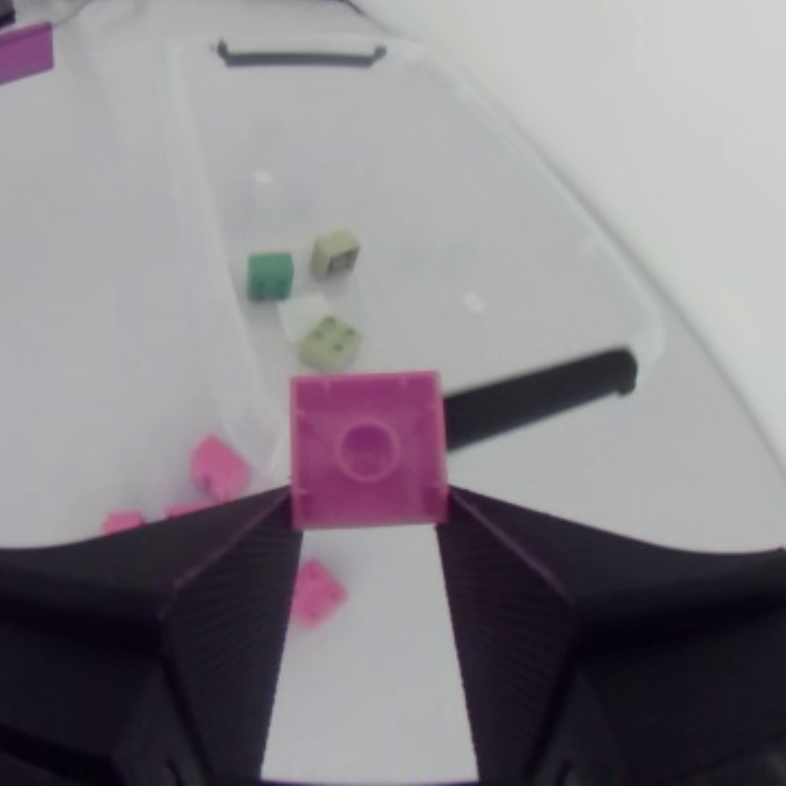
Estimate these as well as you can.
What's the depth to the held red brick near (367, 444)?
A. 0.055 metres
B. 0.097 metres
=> B
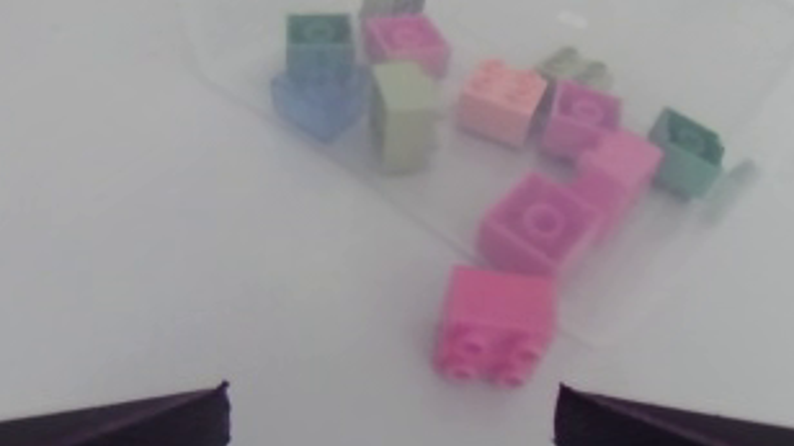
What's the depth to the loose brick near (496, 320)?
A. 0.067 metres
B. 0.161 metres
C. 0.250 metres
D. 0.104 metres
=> B
